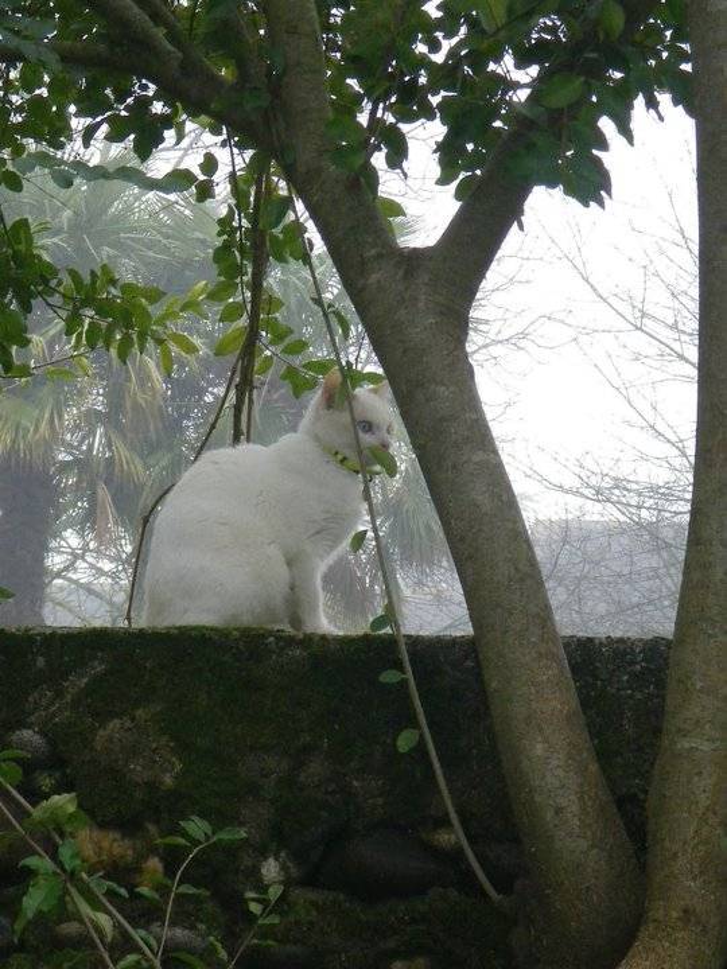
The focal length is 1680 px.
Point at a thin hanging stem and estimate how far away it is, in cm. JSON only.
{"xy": [391, 592], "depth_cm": 200.8}
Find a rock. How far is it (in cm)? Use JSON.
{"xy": [384, 866], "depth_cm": 205.1}
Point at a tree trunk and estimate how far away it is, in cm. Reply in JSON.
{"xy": [509, 625], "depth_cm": 191.9}
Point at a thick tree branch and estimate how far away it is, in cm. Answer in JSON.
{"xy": [483, 220], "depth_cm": 211.1}
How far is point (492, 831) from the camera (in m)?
2.08
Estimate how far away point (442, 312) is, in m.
2.08
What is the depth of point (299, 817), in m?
2.06
